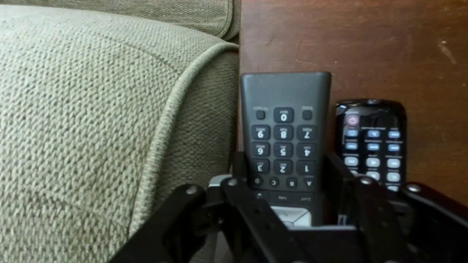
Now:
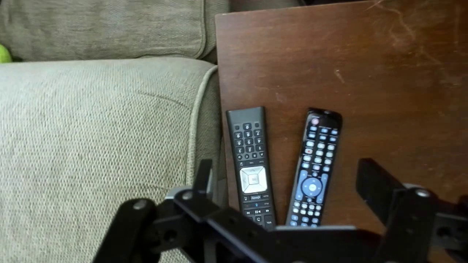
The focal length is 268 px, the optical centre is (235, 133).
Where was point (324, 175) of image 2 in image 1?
hidden
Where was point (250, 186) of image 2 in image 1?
hidden
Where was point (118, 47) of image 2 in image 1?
hidden
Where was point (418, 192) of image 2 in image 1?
on the gripper
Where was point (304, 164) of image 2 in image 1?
hidden
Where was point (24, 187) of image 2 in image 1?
out of view
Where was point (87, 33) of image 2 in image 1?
[87, 0]
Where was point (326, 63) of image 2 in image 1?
[423, 28]
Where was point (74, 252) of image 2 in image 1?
out of view
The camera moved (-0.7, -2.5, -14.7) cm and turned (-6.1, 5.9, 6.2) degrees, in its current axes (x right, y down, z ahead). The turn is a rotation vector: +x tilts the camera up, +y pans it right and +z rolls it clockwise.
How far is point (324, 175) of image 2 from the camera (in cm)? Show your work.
In image 1: hidden, so can't triangulate
Depth by eye ≈ 35.3 cm
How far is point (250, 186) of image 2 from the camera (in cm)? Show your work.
In image 1: hidden, so can't triangulate
Depth by eye ≈ 36.1 cm
